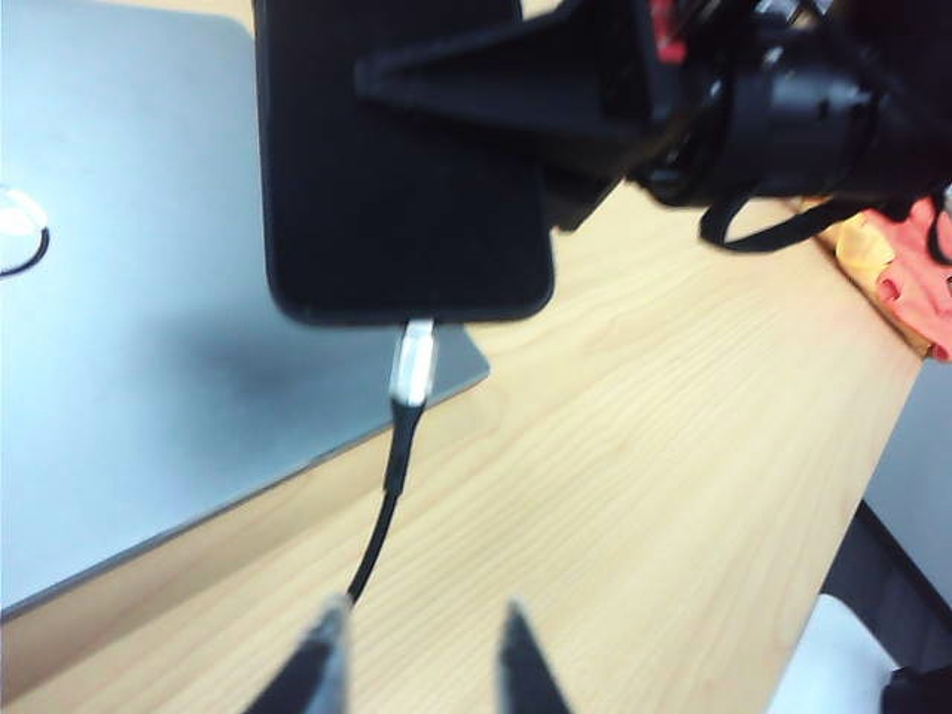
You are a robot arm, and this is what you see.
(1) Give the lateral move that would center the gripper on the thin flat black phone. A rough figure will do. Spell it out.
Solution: Two centimetres to the left
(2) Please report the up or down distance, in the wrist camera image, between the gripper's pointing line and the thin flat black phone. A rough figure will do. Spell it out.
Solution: Four centimetres up
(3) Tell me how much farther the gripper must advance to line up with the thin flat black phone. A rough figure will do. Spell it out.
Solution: Thirteen centimetres
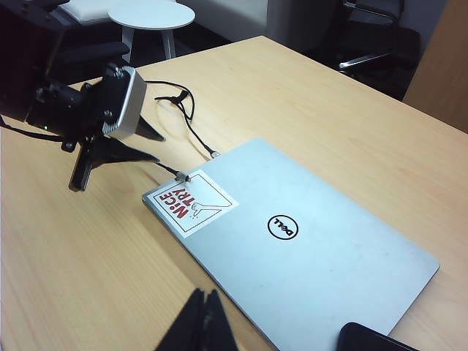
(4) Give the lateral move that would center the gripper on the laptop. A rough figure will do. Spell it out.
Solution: Nine centimetres to the right
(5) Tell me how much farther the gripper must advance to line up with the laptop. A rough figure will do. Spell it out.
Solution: Twenty-four centimetres
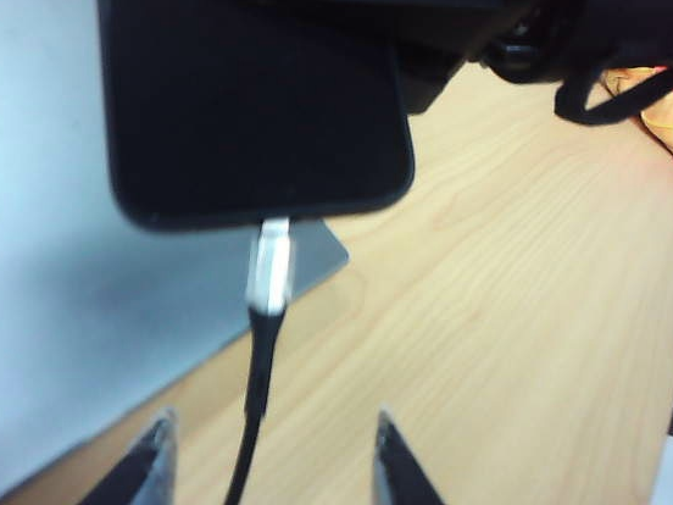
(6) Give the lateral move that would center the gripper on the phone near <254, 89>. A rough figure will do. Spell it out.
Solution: One centimetre to the left
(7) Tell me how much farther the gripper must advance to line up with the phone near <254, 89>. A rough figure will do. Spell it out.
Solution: Eight centimetres
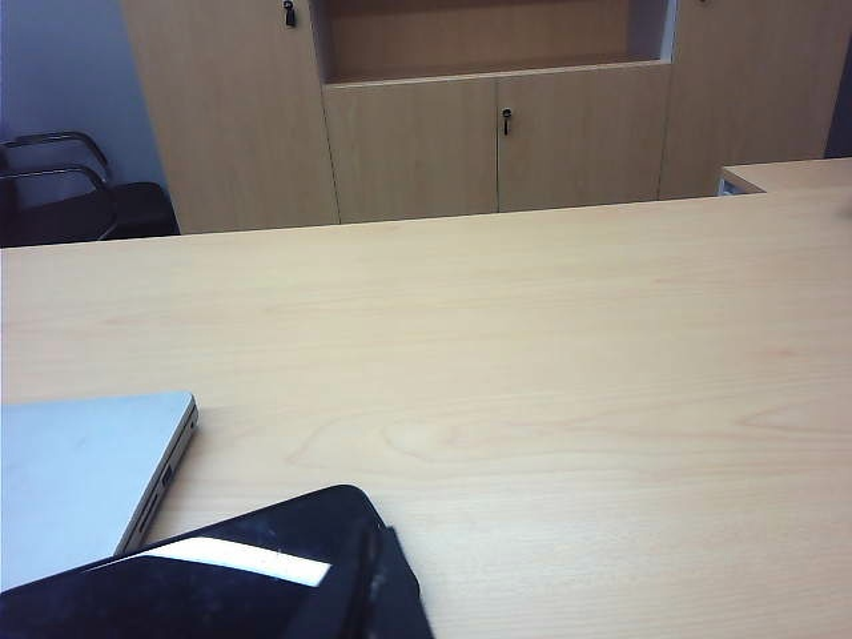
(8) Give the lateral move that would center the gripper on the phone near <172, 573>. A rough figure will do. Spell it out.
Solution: Ten centimetres to the left
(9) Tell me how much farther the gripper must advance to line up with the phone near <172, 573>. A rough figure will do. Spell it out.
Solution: Ten centimetres
